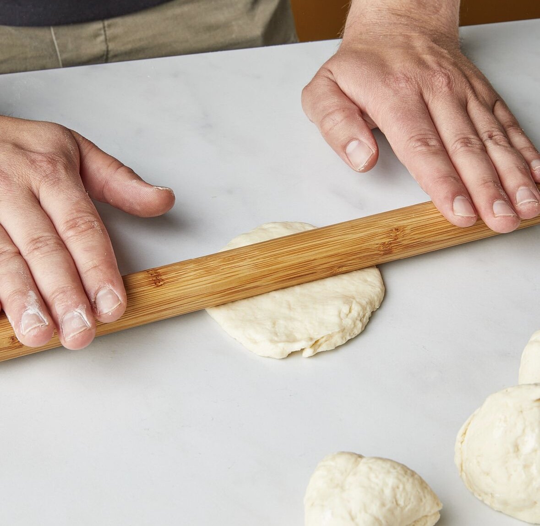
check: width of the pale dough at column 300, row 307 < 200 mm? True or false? true
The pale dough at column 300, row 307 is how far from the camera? 553 mm
